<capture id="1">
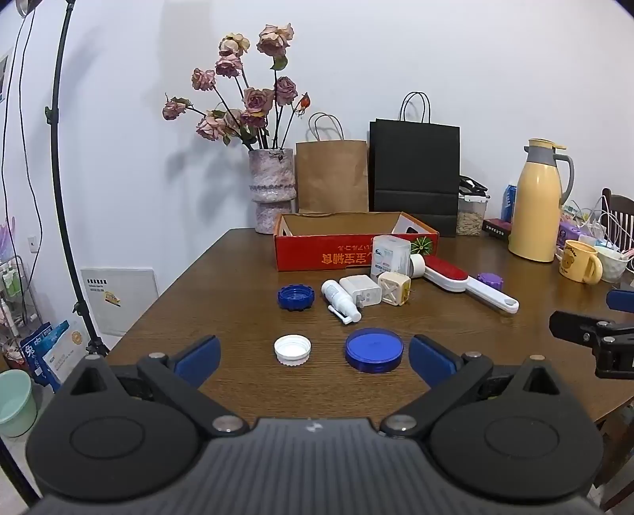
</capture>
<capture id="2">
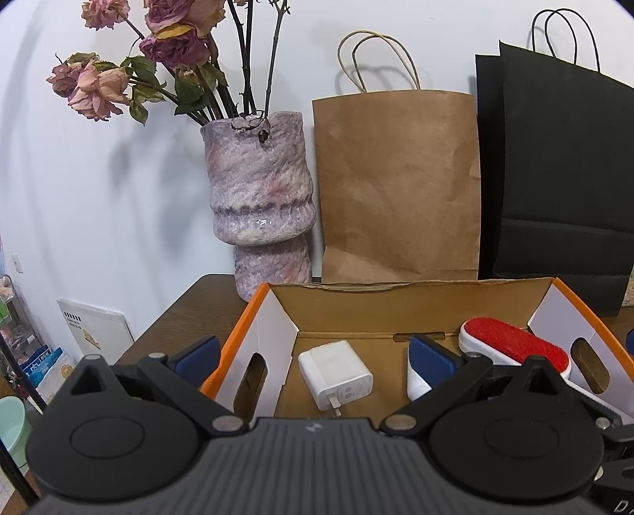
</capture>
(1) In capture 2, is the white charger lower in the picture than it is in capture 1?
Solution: yes
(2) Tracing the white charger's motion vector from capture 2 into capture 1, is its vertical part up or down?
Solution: up
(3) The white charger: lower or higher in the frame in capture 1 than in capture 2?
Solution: higher
